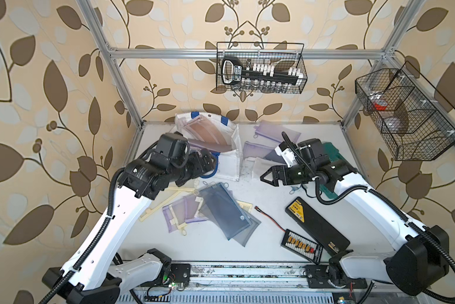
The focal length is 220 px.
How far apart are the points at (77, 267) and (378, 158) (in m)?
1.17
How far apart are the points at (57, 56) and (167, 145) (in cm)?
55.0
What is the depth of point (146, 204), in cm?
44.4
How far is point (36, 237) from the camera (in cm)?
62.4
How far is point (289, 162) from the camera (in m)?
0.72
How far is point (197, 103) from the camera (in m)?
1.17
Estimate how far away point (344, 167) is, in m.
0.57
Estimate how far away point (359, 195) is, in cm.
50.4
